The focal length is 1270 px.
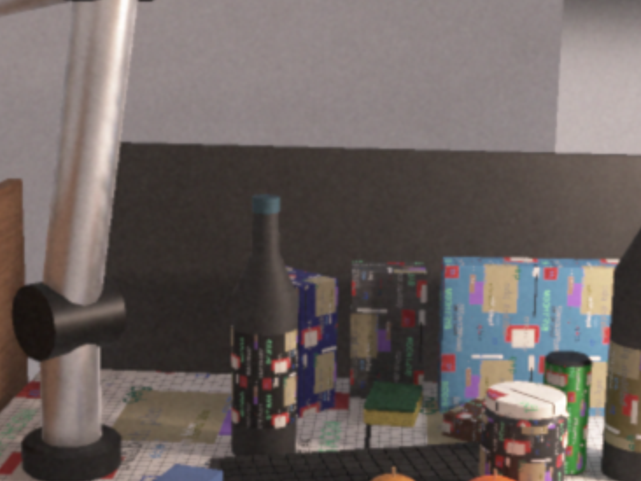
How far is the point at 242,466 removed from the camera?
1391 mm

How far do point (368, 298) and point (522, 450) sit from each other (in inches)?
17.21

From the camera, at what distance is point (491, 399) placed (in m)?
1.27

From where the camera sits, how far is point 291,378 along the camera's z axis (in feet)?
4.75

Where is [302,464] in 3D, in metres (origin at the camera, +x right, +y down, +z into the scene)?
(-0.020, 0.247, 1.400)

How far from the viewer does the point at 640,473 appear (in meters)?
1.39

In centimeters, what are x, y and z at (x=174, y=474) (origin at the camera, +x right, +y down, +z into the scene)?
(-14.7, 23.5, 127.2)

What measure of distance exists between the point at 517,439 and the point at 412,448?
0.727 ft

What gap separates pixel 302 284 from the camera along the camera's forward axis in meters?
1.57

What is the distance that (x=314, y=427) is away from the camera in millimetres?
1564

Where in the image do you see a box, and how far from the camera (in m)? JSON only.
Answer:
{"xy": [387, 324], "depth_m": 1.654}

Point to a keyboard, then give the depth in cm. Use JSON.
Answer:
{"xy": [340, 476], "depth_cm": 136.6}

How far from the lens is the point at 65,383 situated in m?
1.37

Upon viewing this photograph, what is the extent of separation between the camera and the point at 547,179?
6.269ft
